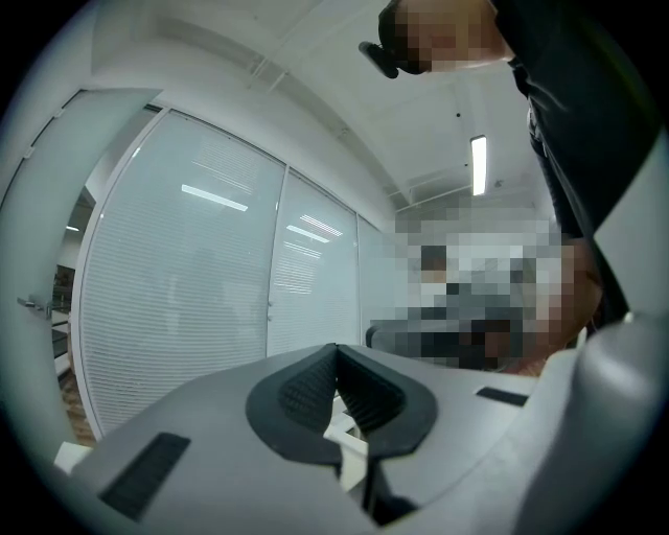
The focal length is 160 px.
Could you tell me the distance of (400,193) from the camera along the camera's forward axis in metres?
3.103

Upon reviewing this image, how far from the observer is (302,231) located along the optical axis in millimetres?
1335

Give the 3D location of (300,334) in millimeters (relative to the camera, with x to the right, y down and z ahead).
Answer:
(-266, 518, 1153)

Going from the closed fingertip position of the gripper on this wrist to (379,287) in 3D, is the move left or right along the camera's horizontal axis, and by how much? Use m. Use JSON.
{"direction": "right", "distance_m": 0.656}

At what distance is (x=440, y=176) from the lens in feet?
7.966

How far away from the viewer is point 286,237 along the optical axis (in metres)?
1.205

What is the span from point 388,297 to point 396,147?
7.942 ft

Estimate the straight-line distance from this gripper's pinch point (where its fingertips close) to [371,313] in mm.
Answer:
2016

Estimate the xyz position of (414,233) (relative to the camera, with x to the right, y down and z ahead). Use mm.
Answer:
(1833, -800, 3375)

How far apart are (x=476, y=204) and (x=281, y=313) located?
398.0 centimetres

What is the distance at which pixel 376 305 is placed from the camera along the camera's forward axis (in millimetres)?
2130

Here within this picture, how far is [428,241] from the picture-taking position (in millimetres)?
3152

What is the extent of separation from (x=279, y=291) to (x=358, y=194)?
6.130 feet

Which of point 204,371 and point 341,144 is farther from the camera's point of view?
point 341,144

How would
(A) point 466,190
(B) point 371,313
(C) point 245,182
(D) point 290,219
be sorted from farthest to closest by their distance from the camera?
(A) point 466,190 > (B) point 371,313 > (D) point 290,219 > (C) point 245,182

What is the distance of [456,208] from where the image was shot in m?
2.641

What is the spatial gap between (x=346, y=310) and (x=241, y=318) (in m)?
1.030

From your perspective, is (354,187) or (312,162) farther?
(354,187)

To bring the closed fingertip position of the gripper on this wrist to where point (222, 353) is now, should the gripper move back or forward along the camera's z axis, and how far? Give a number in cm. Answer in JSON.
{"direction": "forward", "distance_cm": 62.3}

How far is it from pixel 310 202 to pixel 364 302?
1.296 m

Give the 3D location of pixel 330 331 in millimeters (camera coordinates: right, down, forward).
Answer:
(-38, 590, 1399)

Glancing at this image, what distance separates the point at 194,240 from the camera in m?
0.718

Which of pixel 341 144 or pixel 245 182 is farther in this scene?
pixel 341 144

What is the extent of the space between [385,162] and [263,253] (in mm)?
2488

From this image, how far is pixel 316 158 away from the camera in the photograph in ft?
5.388

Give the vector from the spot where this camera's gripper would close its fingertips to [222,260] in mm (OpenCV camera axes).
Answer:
(-682, -98, 718)

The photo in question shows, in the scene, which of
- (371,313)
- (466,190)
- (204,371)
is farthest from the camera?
(466,190)
